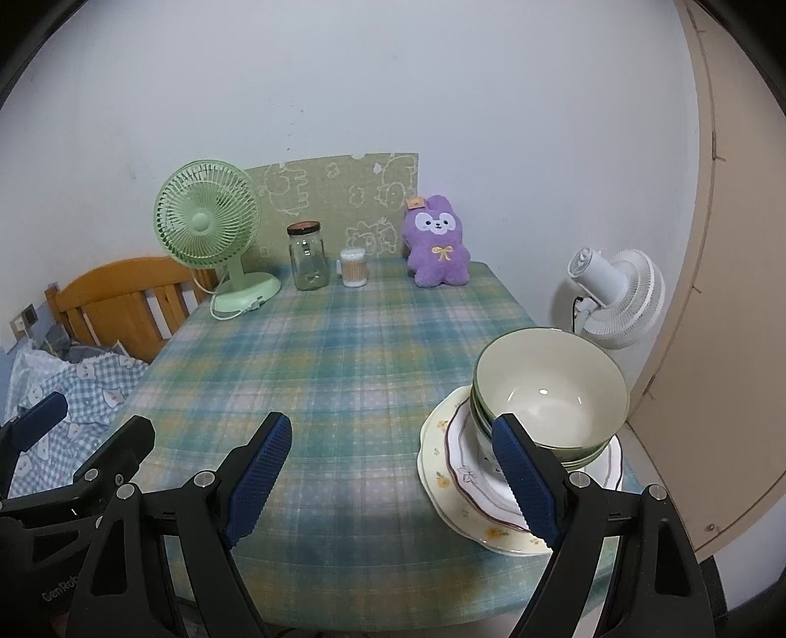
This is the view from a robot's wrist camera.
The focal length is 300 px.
Query: To slide the bowl at (x=563, y=388) away from the centre of the photo, which side of it should I push, right or left?
Result: left
Query: Does a tool sliding straight from the white fan to the purple plush toy move toward the image's right edge?
Result: no
Query: If you stood where the camera is, facing the same way, which way, right or left, would you turn your head to look straight at the white fan?
Result: right
